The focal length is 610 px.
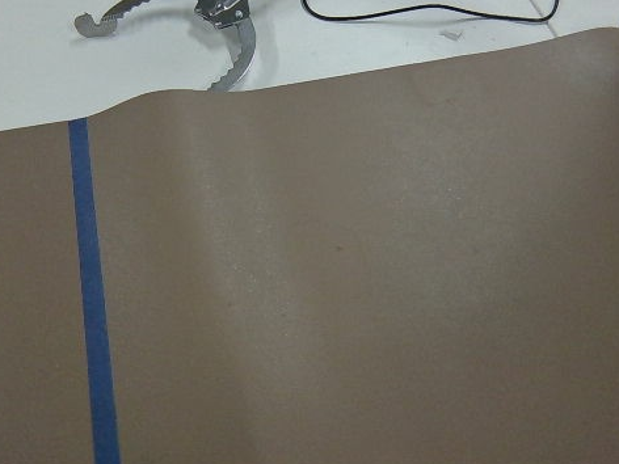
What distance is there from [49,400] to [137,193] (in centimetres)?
11.0

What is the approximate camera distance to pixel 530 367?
28.5 cm

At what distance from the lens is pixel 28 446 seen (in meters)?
0.258

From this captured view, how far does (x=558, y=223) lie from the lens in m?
0.325

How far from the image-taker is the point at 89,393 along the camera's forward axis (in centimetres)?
27.0

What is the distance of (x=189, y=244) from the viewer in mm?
309

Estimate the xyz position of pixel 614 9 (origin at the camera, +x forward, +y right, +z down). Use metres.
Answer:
(0.578, 0.296, -0.216)

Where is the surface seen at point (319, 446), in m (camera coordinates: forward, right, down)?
(0.263, 0.004, 0.091)

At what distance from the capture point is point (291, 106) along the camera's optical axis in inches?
14.08

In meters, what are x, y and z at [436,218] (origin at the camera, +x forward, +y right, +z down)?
(0.324, 0.067, -0.007)

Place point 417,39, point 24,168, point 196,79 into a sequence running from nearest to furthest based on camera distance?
point 24,168
point 196,79
point 417,39

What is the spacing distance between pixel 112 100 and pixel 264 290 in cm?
27.1

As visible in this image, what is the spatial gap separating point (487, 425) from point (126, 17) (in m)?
0.455

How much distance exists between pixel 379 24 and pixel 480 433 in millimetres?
399

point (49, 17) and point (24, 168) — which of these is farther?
point (49, 17)

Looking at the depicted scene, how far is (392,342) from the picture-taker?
0.288 m

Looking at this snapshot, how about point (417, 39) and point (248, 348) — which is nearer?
point (248, 348)

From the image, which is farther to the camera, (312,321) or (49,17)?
(49,17)

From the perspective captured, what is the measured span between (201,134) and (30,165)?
0.301ft

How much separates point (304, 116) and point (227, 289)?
11.7 centimetres

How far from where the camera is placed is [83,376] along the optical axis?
273 mm

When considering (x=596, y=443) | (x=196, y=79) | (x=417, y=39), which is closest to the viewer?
(x=596, y=443)

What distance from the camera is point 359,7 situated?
565 millimetres
